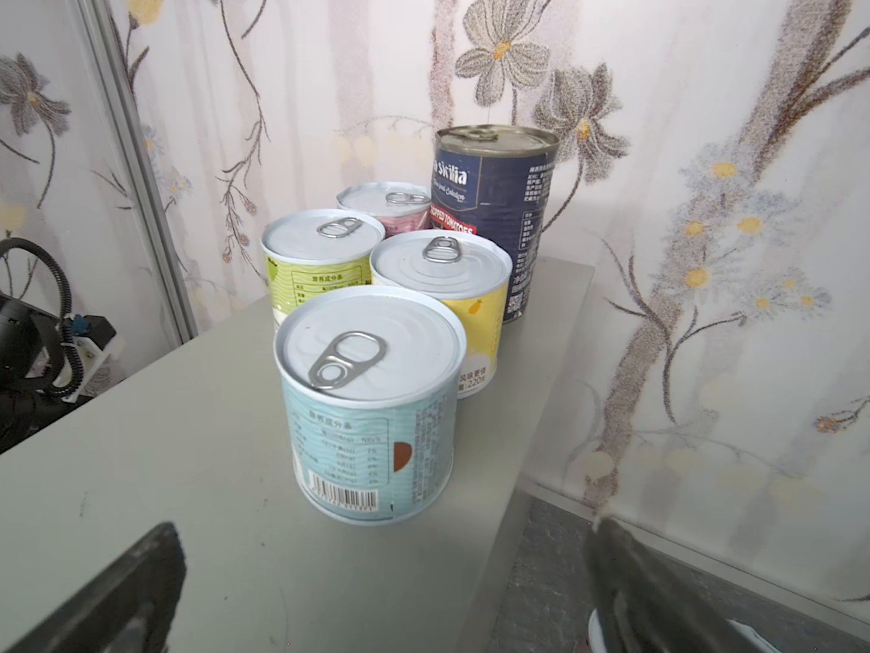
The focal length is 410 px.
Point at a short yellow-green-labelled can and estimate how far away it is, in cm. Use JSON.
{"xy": [446, 263], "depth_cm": 22.0}
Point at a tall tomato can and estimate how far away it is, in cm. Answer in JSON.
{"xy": [494, 160], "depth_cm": 22.2}
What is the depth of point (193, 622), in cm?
13.5
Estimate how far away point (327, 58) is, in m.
0.50
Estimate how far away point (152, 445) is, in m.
0.20
